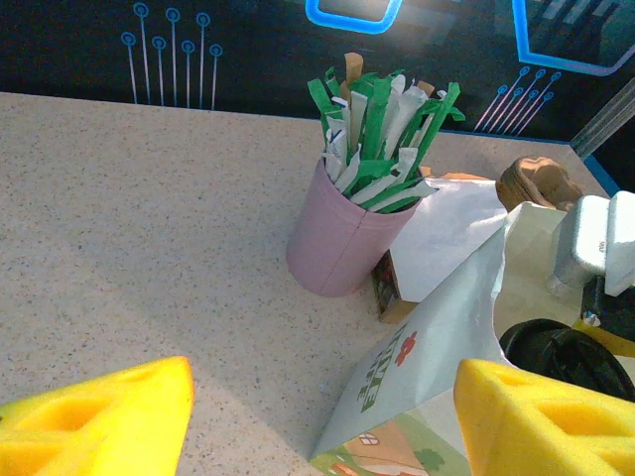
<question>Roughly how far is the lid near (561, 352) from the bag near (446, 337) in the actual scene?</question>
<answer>Best guess: 2.6 in.</answer>
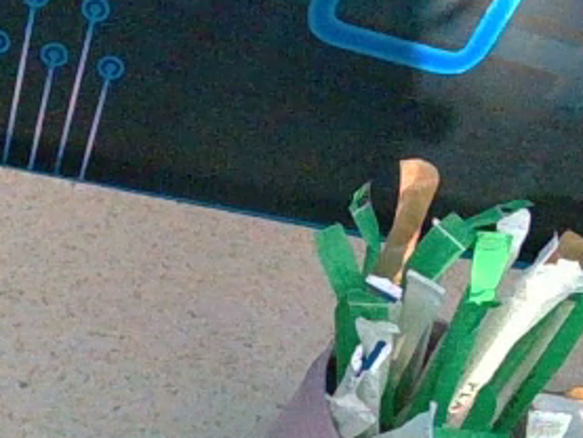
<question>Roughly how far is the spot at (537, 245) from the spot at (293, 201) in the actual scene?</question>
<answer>Best guess: 8.9 in.</answer>
